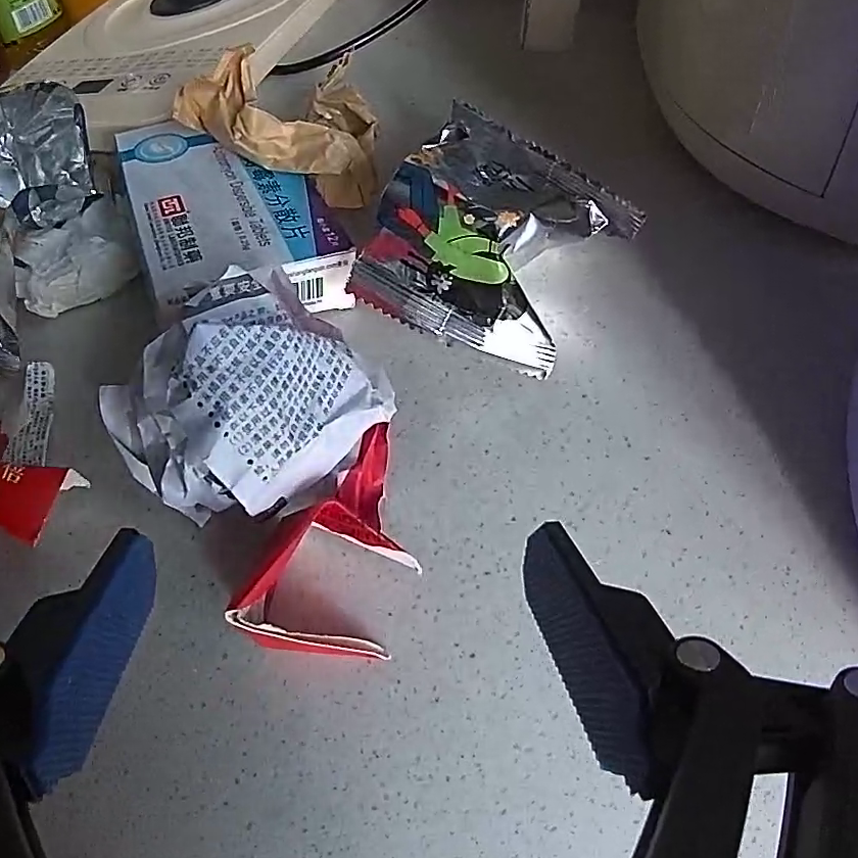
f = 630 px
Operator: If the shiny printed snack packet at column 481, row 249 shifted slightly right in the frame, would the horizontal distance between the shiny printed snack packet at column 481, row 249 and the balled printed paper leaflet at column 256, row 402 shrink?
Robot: No.
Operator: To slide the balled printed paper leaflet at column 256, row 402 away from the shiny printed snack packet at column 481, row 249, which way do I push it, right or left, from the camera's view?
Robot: Left.
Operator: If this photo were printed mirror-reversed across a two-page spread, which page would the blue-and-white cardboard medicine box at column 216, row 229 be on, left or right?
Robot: Right.
